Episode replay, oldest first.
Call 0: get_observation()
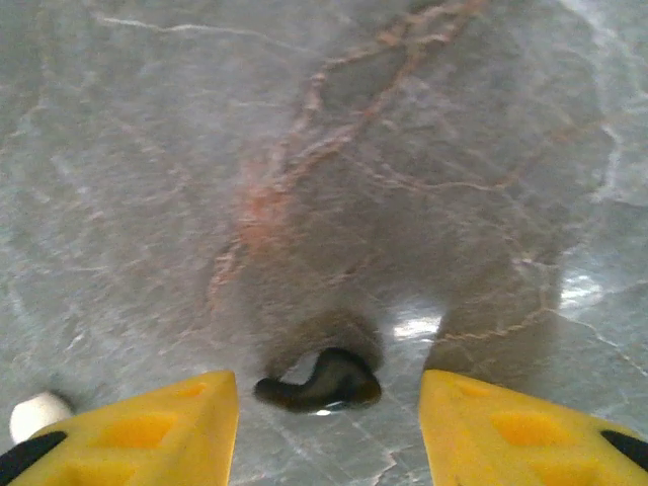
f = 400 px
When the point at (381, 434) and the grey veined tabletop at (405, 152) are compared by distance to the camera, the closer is the grey veined tabletop at (405, 152).
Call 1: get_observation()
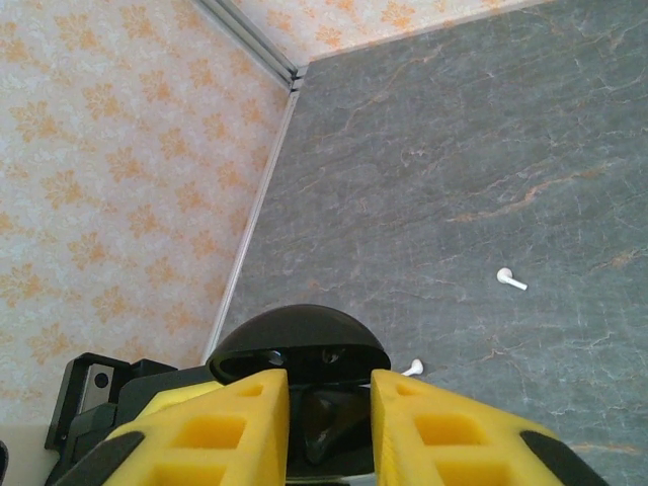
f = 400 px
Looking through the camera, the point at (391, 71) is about 25.5 in away.
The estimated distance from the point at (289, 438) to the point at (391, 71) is 25.5 in.
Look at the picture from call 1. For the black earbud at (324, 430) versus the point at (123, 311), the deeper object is the point at (123, 311).
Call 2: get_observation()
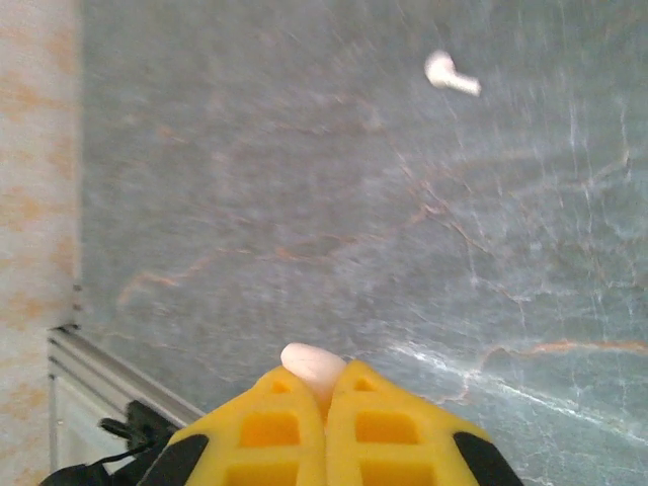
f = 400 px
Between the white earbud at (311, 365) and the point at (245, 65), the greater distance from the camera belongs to the point at (245, 65).
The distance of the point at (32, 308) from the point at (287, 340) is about 17.6 in.
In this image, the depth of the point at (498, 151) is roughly 8.9 in.
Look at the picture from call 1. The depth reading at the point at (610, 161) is 16.3 in.
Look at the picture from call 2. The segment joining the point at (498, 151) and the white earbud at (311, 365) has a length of 7.4 in.
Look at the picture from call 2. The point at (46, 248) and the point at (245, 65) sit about 17.1 in from each other.
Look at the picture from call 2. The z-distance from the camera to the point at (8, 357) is 21.4 in.
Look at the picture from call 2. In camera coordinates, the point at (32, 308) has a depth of 21.9 in.
